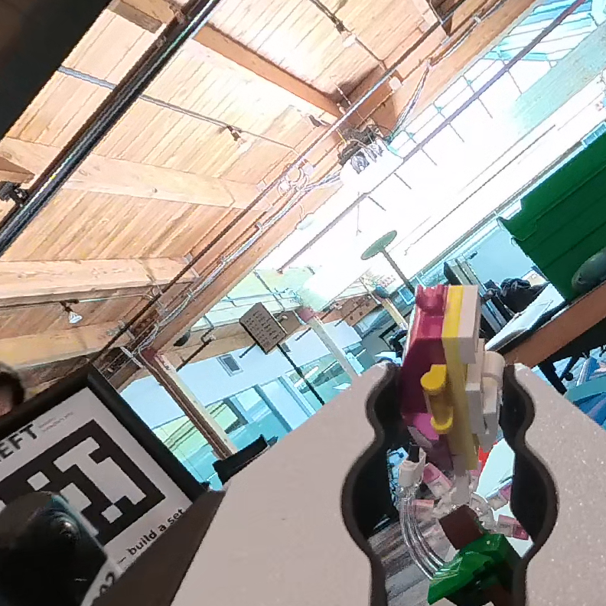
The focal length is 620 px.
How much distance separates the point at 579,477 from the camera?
3.38 inches

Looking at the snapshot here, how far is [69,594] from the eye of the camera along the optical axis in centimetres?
29.9

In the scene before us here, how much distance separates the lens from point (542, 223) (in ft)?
2.300

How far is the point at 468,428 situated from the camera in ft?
0.442

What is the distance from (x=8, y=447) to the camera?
3.016 ft

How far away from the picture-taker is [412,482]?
0.919 ft
